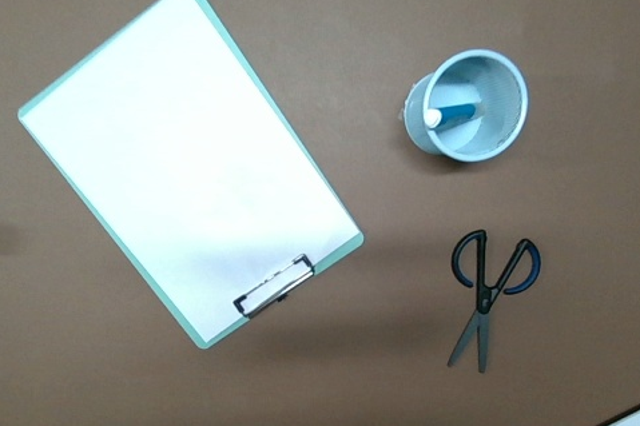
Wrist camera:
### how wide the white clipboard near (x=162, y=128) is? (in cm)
About 30.8 centimeters

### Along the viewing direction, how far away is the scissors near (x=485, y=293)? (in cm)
About 57.2 centimeters

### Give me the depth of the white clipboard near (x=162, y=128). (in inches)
About 20.6 inches

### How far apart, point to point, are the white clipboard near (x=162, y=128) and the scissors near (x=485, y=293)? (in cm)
About 38.5 centimeters

